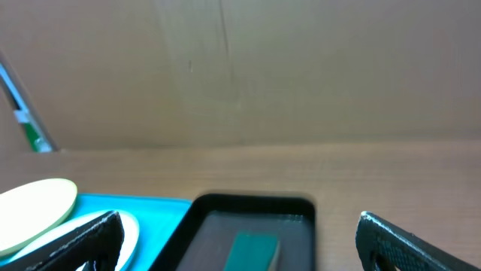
The turquoise tray at [159, 211] never gets reached by a sideways scan starting at the image centre if the scan goes which way, left or right? Answer: Right.
To keep the part of the turquoise tray at [159, 211] in view, which half of the photo should you cover, the right or left? Answer: Right.
